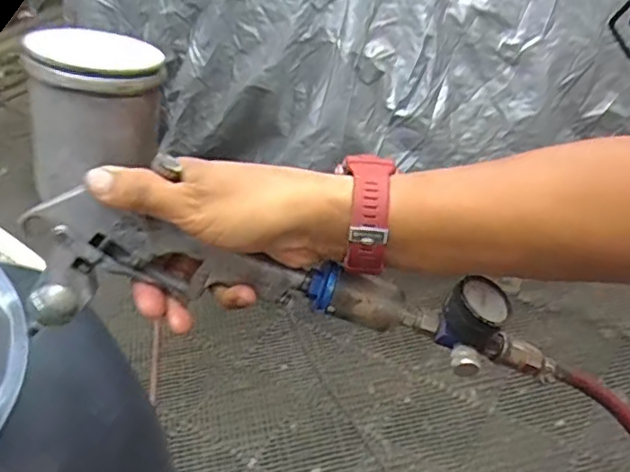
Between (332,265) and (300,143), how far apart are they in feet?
3.677

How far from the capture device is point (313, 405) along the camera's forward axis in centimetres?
140.4

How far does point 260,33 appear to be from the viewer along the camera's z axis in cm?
140.6

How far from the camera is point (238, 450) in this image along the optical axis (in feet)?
4.345

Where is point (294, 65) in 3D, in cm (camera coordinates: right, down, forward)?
(-4.8, -41.1, 144.1)

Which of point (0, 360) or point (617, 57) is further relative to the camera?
point (617, 57)

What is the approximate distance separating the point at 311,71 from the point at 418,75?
259mm

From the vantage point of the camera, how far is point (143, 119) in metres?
0.370

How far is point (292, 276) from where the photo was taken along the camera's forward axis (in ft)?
1.250

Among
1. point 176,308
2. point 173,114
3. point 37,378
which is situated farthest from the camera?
point 173,114

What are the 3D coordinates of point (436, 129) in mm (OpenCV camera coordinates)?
(287, -252, 1392)

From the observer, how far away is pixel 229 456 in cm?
131.4

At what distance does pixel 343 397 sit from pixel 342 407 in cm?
2.6

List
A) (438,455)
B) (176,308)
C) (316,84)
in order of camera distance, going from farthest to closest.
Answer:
(316,84) > (438,455) > (176,308)

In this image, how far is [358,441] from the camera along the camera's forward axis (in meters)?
1.326

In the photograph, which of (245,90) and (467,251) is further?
(245,90)

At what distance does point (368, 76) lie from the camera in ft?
4.330

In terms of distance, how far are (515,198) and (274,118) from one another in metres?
1.260

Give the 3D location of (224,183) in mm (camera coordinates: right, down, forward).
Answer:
(-51, -30, 340)

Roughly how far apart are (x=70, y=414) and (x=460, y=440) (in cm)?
97.4

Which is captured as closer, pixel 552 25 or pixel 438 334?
pixel 438 334

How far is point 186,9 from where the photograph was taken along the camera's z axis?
1.454m

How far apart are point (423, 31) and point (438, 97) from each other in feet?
0.514
